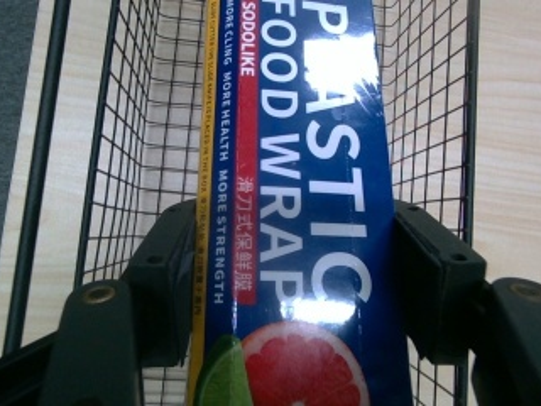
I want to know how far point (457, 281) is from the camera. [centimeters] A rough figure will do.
That's 7cm.
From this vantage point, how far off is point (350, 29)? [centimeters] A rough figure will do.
It's about 10cm away.
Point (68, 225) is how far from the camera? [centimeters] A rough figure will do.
Close to 20cm.
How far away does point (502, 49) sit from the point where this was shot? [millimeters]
Roughly 250mm from the viewpoint.
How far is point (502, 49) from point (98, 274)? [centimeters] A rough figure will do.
That's roughly 29cm.
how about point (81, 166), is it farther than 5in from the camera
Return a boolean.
True
